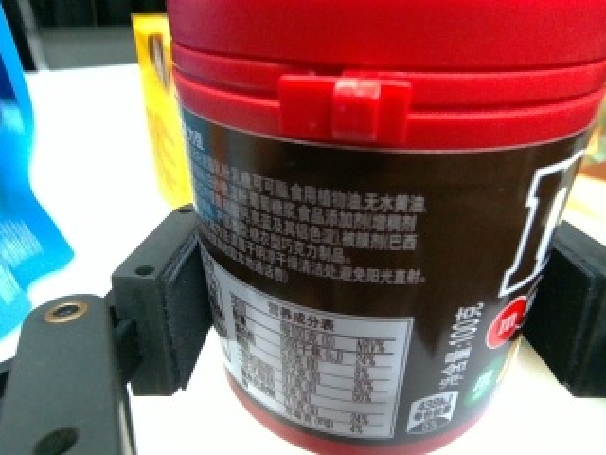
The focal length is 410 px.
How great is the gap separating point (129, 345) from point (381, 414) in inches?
1.77

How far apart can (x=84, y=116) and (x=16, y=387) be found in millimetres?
359

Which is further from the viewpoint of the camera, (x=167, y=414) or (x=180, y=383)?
(x=167, y=414)

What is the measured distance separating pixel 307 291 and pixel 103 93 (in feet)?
1.38

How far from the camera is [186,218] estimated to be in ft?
0.31

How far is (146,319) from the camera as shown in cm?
7.4

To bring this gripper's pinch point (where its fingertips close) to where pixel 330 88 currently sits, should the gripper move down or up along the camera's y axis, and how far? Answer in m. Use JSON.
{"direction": "up", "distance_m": 0.018}

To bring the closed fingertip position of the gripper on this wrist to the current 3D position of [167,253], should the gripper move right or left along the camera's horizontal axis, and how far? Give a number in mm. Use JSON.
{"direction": "left", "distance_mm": 43}

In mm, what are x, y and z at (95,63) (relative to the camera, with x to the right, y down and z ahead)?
(-722, -573, 1481)

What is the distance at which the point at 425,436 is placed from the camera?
0.07 metres

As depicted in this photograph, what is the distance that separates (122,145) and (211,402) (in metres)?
0.23

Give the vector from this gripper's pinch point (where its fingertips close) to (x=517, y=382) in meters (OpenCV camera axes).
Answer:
(0.076, 0.065, 0.062)

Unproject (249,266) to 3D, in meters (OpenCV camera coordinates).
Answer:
(-0.008, 0.006, 0.065)

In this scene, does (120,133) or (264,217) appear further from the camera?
(120,133)

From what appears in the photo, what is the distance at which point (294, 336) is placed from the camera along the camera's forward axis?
6.6 cm

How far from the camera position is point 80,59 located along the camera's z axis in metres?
1.45

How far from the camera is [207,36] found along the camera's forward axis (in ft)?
0.17

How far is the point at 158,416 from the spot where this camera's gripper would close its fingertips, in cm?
10.5

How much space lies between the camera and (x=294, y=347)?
0.07m

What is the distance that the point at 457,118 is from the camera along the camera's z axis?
4.5 cm

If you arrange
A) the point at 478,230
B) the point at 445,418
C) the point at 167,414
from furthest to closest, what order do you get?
1. the point at 167,414
2. the point at 445,418
3. the point at 478,230

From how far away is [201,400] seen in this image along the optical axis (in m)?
0.16

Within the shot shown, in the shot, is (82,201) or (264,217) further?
(82,201)

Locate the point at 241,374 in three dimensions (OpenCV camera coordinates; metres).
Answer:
(-0.012, 0.029, 0.081)

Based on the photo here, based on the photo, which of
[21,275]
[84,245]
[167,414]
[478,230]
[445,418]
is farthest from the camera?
[84,245]

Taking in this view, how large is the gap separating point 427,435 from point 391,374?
0.77 inches

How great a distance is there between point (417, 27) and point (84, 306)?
0.217ft
